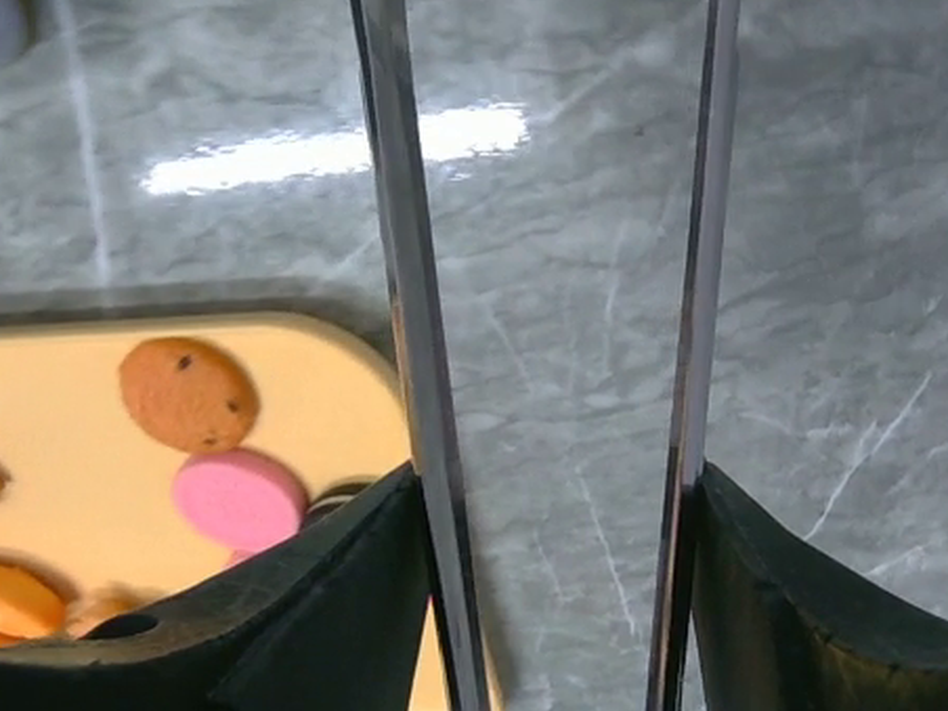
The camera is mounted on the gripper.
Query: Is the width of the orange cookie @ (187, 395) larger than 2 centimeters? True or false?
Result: True
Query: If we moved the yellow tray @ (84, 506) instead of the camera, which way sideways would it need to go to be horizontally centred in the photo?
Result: Right
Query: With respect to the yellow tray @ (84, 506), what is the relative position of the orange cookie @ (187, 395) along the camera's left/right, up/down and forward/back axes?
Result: Right: 6.1 centimeters, up: 4.1 centimeters and back: 4.8 centimeters
